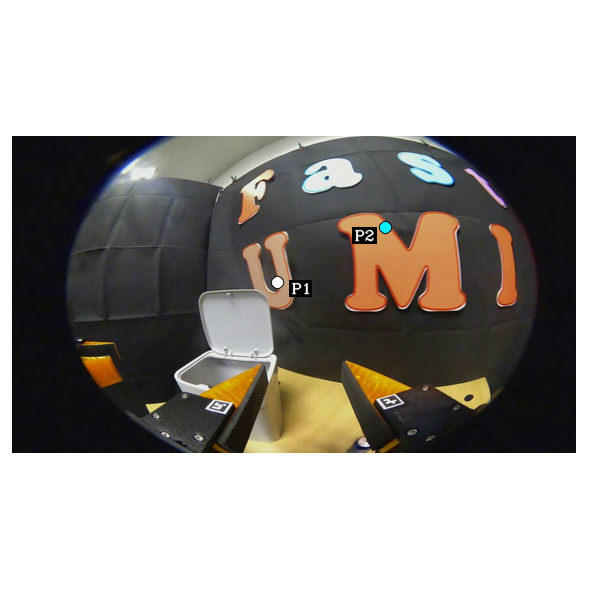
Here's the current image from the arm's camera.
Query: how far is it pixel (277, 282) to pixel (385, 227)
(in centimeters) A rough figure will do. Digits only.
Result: 42
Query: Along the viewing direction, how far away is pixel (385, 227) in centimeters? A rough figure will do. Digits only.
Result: 35
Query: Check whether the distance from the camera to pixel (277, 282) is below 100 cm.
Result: yes
